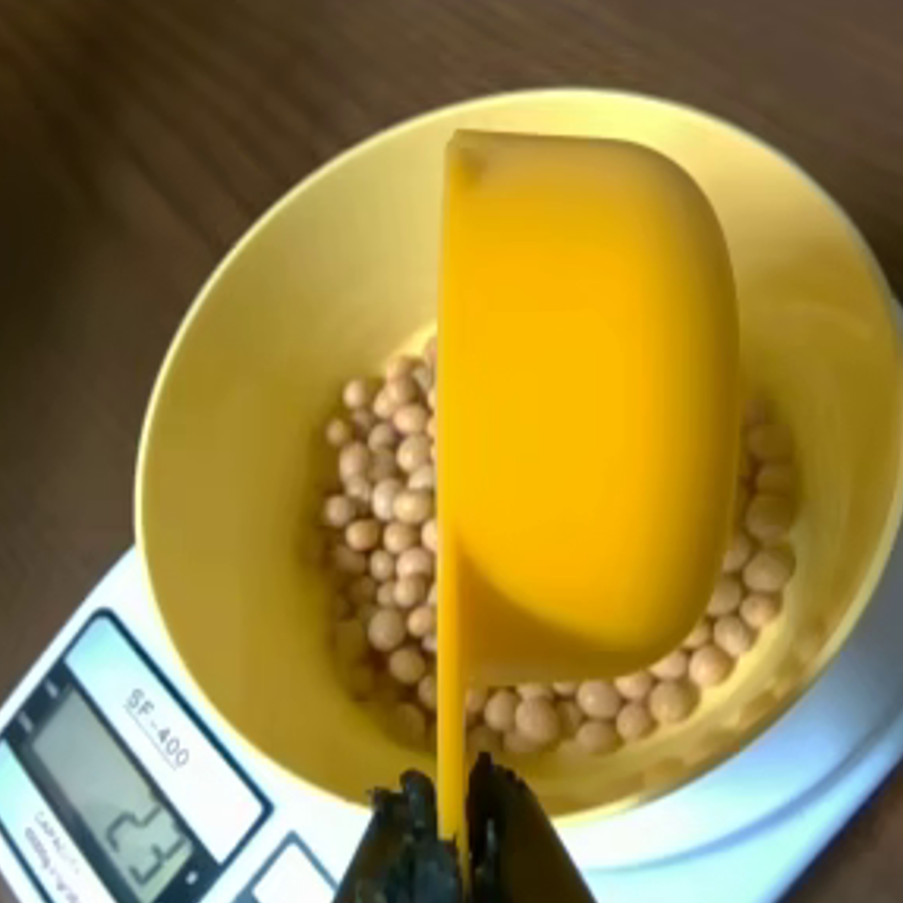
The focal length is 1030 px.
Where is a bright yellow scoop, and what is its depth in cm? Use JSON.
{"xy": [586, 313], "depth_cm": 9.8}
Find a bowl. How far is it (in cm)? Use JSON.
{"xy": [316, 303], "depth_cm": 19.1}
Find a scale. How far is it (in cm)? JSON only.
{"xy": [168, 854], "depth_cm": 21.7}
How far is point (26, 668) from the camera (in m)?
0.27
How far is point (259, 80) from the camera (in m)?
0.32
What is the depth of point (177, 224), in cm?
30.7
